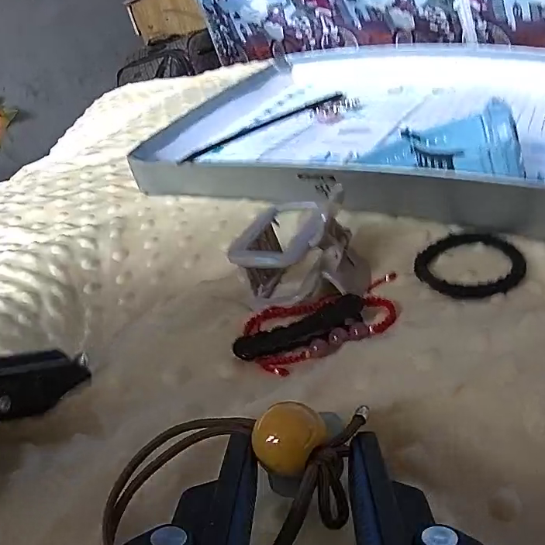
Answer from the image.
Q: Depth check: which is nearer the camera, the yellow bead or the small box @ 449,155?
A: The yellow bead.
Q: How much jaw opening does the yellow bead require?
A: 1.5 cm.
